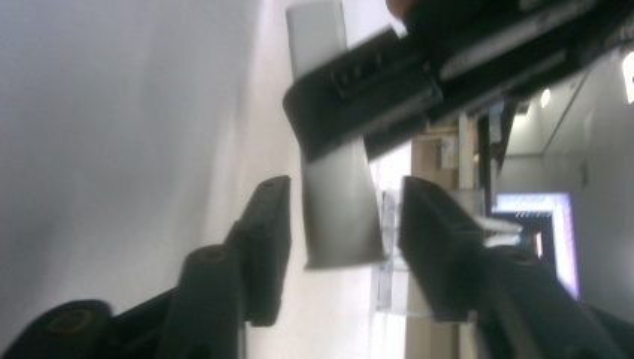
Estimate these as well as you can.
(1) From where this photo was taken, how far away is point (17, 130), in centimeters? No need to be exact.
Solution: 7 centimeters
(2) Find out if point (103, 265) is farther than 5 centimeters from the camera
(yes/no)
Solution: yes
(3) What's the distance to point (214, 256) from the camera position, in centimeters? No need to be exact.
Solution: 6 centimeters
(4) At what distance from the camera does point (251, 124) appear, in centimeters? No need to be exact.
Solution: 15 centimeters
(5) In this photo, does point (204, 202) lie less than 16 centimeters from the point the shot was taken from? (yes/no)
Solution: yes
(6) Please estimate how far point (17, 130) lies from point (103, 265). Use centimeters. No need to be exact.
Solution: 4 centimeters
